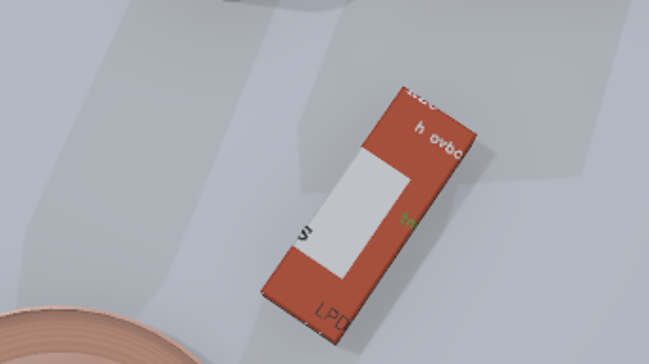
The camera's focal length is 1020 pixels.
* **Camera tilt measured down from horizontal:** 78 degrees
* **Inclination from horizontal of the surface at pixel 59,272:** 0 degrees
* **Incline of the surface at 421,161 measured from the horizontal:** 0 degrees
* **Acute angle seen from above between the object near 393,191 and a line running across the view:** 56 degrees
